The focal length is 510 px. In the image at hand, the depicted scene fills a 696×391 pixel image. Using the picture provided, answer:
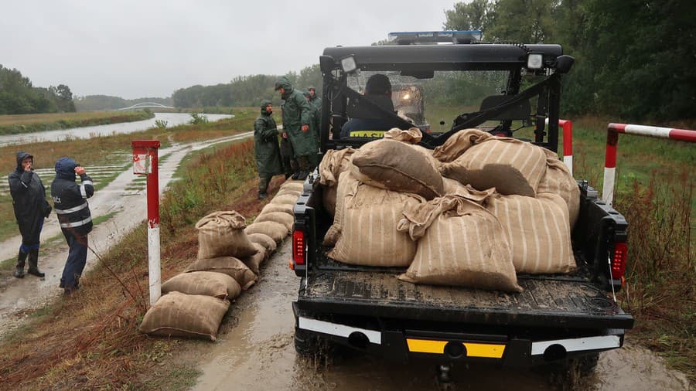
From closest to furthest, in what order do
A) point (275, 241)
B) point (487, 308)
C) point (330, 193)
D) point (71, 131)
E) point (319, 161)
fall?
point (487, 308) < point (330, 193) < point (319, 161) < point (275, 241) < point (71, 131)

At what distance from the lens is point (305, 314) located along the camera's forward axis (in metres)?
2.65

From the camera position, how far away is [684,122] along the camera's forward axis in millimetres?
17938

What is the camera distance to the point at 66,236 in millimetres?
6164

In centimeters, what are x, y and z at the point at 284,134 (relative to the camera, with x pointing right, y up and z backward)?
(-108, 106, -871)

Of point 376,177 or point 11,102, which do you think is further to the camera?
point 11,102

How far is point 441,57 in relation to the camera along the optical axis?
147 inches

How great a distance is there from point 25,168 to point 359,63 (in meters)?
5.32

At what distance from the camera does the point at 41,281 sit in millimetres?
6902

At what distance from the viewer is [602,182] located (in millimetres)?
6988

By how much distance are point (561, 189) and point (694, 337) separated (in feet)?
4.50

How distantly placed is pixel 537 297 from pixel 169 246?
5277 mm

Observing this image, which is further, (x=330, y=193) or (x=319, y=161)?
(x=319, y=161)

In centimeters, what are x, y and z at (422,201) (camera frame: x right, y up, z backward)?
(41, -3, -277)

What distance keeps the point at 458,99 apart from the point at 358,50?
0.92 metres

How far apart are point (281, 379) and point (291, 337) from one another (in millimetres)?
551

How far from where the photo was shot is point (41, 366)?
3.40 m

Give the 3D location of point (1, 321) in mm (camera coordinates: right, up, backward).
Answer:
(-3880, -1406, -5668)

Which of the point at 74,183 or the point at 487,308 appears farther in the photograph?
the point at 74,183

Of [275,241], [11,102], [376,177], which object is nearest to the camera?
[376,177]

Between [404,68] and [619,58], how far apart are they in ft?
76.0

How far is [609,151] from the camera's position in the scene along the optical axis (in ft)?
13.0

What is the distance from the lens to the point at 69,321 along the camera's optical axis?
5.09m
